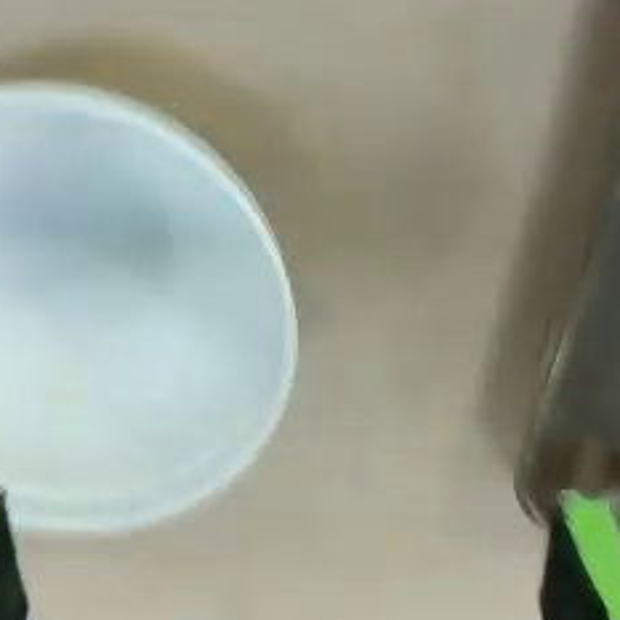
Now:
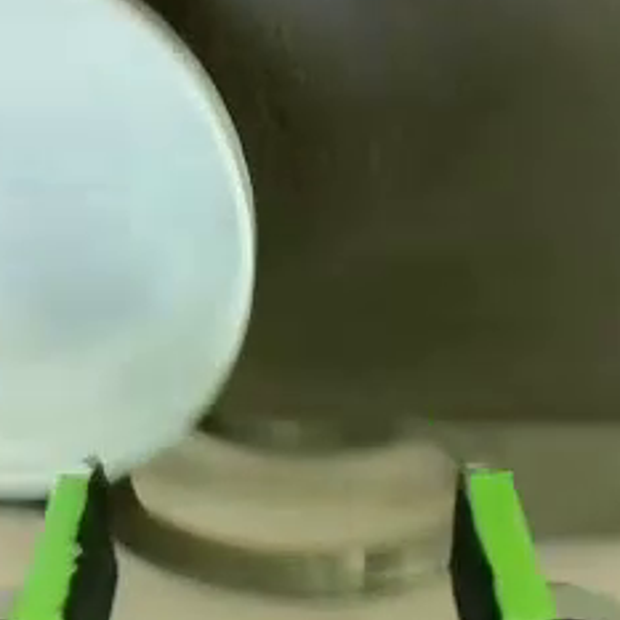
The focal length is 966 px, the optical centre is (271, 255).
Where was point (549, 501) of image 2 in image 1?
out of view
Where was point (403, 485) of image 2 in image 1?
out of view
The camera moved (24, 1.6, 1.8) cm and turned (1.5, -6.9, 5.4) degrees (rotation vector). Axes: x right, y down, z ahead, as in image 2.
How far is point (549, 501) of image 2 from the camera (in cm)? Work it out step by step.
Same point in image 1: out of view, so can't triangulate
Depth by eye ≈ 23.1 cm
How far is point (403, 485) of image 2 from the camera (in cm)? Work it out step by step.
Same point in image 1: out of view, so can't triangulate
Depth by eye ≈ 24.7 cm
